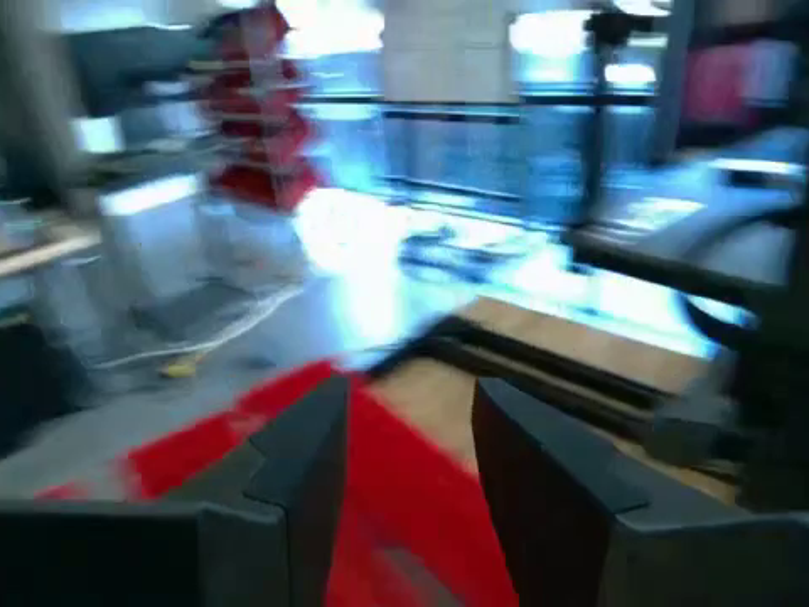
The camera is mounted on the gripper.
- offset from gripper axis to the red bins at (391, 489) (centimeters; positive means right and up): [1.4, -25.1]
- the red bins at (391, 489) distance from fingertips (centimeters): 38.5
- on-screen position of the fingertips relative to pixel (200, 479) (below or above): above
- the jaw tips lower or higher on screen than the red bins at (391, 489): higher
